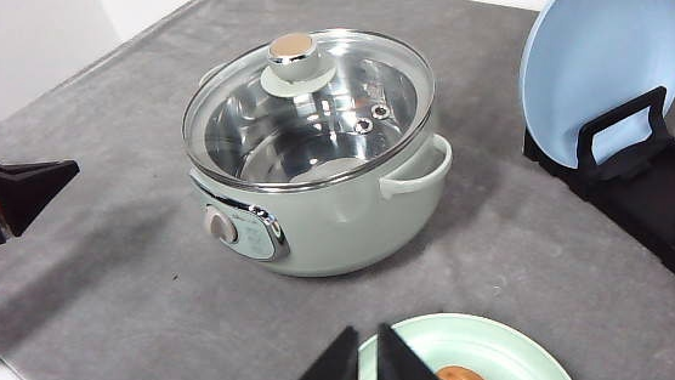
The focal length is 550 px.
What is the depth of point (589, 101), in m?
0.561
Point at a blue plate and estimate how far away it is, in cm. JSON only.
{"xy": [607, 43], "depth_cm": 54.8}
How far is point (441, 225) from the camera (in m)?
0.567
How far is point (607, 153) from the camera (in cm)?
56.8
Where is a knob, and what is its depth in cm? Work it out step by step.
Position in the image: (219, 226)
Opposite edges: (205, 216), (237, 238)
Apparent size = sqrt((237 - 205)^2 + (238 - 216)^2) = 39 px
Physical size: about 3.4 cm
Distance = focal length * physical size / apparent size = 550 * 3.4 / 39 = 47.9 cm
